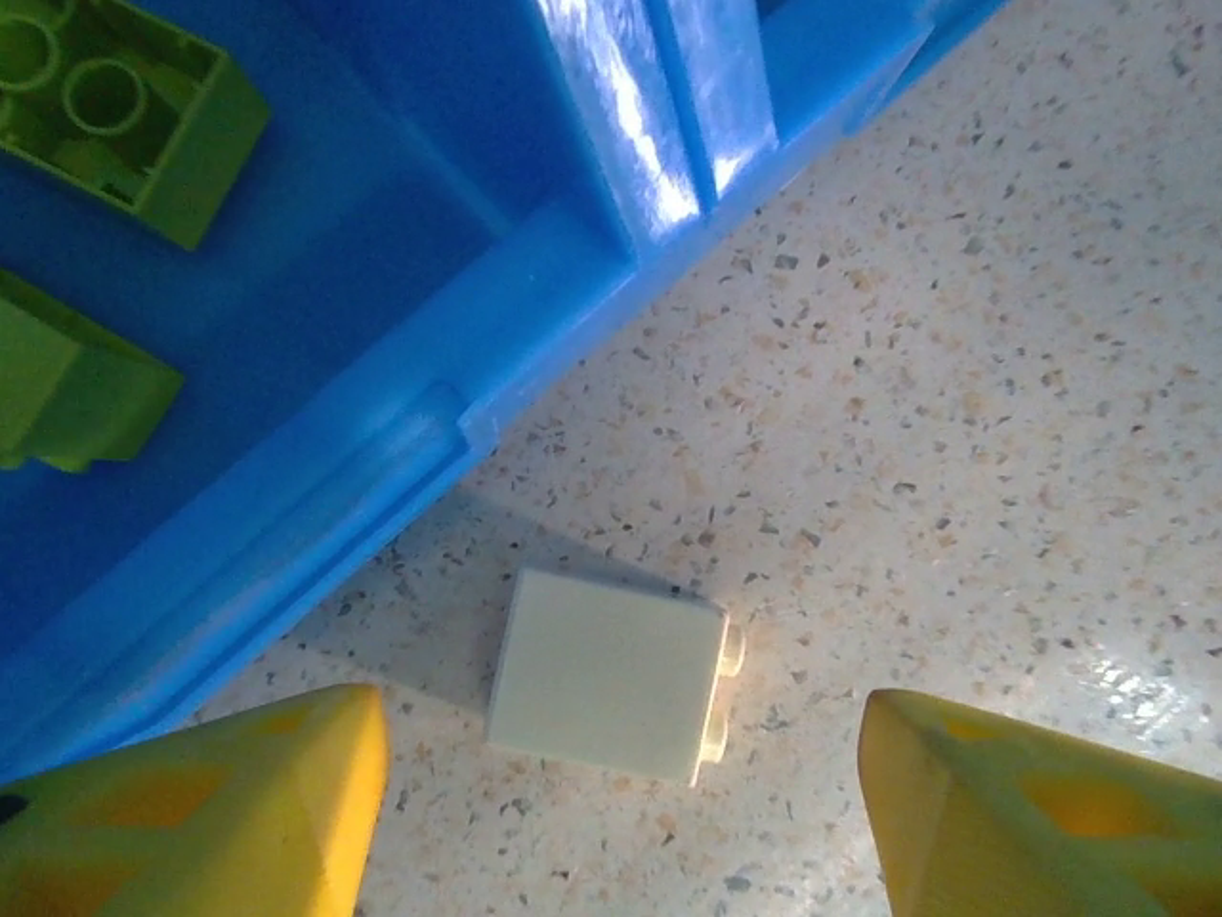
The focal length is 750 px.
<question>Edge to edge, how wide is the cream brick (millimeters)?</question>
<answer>38 mm</answer>
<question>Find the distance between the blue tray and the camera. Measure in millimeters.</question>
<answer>93 mm</answer>
